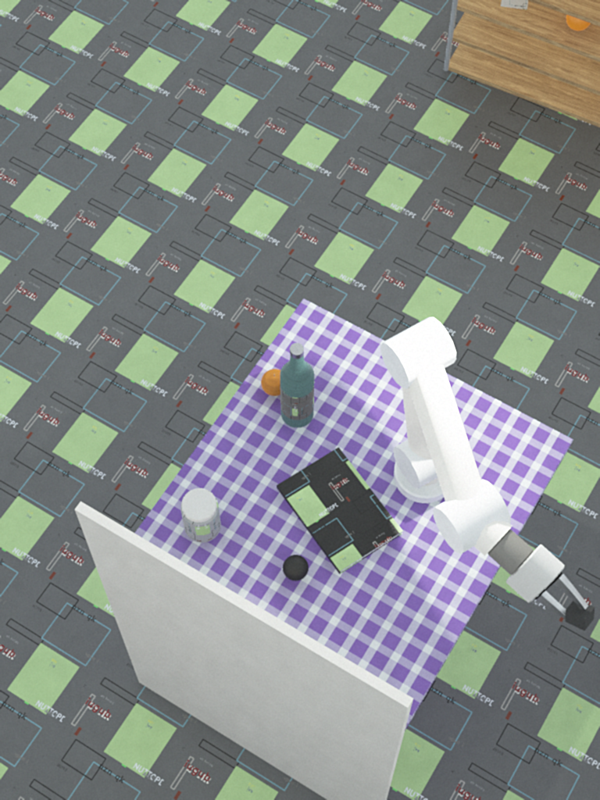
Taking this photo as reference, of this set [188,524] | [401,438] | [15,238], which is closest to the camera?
[188,524]

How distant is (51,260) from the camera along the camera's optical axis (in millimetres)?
4388

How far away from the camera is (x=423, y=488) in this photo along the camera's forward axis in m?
3.067

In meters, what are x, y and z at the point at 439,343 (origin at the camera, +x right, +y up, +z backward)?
(0.276, 0.112, -2.719)

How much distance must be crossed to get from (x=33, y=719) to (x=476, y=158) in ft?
7.496

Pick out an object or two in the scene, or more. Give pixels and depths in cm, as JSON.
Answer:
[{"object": "block", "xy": [579, 616], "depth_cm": 264.2}, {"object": "ball", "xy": [295, 567], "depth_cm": 295.9}]

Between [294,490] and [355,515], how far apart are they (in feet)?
0.487

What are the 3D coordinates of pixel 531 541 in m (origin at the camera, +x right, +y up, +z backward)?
(0.664, -0.404, -3.942)

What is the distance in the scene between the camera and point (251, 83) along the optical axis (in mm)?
4723

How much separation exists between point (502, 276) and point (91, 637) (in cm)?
169.8

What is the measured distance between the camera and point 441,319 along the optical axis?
428.5cm

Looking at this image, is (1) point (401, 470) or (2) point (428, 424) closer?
(2) point (428, 424)

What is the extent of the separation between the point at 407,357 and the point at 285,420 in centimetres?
54.4

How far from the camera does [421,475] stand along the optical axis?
9.741ft

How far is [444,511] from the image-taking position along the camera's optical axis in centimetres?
267.0

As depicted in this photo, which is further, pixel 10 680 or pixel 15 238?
pixel 15 238

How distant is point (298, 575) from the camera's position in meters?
2.963

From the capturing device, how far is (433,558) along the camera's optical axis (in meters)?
3.028
